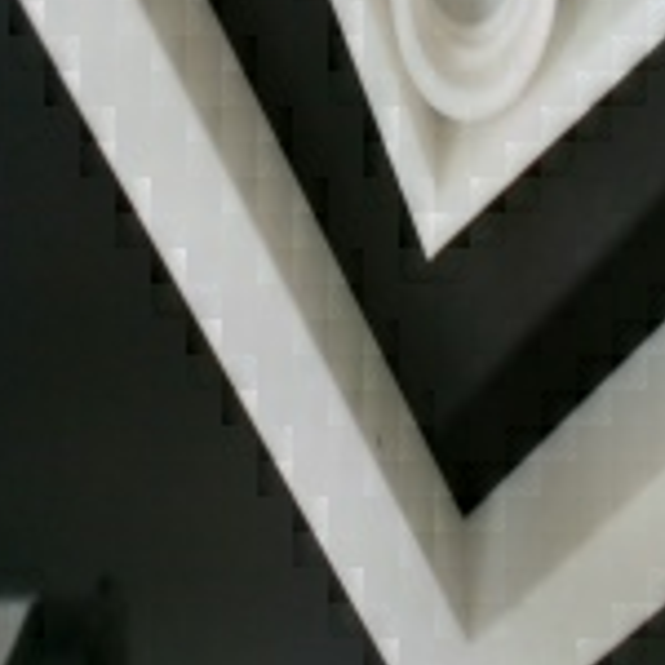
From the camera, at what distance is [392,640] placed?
0.608 feet

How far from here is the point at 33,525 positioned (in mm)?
225

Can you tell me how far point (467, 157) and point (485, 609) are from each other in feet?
0.233

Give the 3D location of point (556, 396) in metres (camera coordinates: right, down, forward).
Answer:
(0.061, 0.010, 0.188)

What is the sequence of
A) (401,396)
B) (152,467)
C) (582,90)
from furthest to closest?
(152,467), (401,396), (582,90)

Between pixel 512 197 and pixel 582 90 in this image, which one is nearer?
pixel 582 90

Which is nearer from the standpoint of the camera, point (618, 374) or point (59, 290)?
point (618, 374)

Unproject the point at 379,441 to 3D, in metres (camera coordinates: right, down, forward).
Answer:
(0.012, 0.015, 0.177)

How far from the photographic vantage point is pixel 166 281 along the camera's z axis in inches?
7.67

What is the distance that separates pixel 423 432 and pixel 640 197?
0.067 m

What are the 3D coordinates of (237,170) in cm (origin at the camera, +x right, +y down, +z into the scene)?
(-2.2, -2.1, 16.0)

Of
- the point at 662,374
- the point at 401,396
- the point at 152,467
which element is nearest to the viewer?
the point at 662,374

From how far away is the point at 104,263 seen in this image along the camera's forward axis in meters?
0.196

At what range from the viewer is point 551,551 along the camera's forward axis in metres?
0.172

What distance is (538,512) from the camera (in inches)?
7.01

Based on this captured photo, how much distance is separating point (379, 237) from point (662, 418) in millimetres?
73

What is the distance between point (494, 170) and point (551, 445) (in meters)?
0.063

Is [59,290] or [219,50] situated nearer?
[219,50]

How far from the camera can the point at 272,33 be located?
6.74 inches

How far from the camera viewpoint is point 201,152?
15.6 cm

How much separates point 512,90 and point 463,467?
78 millimetres

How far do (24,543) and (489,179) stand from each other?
16.4cm

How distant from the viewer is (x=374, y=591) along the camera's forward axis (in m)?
0.182
